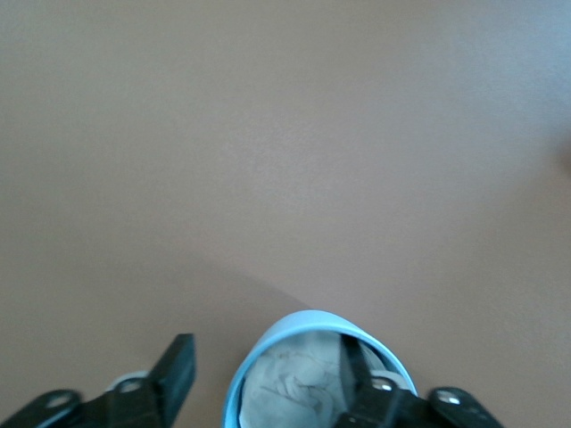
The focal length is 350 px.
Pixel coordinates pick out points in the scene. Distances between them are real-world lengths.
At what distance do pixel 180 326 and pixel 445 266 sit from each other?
0.625 ft

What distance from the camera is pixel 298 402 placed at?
15.6 centimetres

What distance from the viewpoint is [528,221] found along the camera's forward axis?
9.51 inches

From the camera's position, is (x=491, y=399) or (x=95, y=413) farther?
(x=491, y=399)

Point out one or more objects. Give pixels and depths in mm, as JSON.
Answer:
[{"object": "light blue cup", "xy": [314, 375], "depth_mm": 157}]

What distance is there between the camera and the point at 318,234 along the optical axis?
24.5 centimetres

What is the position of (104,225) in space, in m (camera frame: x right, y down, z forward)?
(-0.134, 0.005, 0.250)

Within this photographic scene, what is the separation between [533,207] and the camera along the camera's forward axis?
242mm

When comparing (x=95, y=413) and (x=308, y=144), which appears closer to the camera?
(x=95, y=413)

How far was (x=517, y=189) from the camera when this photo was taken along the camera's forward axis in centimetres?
24.4

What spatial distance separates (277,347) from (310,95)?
0.583 ft

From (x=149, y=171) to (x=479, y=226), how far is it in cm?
24.0

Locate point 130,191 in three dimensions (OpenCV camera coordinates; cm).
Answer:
(-11.5, -2.0, 25.2)

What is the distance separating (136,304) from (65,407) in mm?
151

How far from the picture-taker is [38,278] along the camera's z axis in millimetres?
248

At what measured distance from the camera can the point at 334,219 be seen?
246 millimetres

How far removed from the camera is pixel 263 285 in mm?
243
